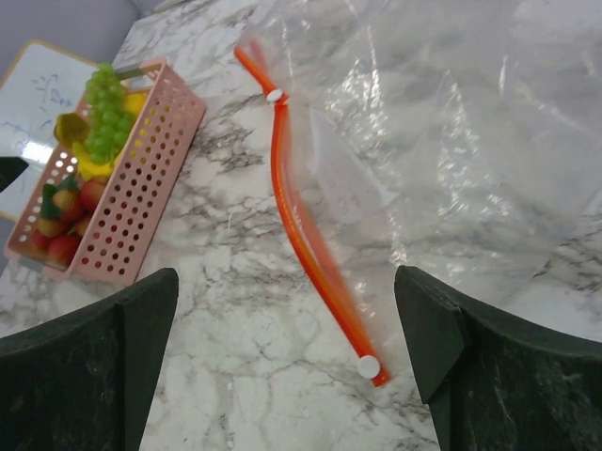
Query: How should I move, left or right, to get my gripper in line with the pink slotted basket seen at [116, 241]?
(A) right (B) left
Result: B
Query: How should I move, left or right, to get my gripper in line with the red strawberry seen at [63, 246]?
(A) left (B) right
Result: A
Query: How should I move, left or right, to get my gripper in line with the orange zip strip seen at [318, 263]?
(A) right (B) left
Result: A
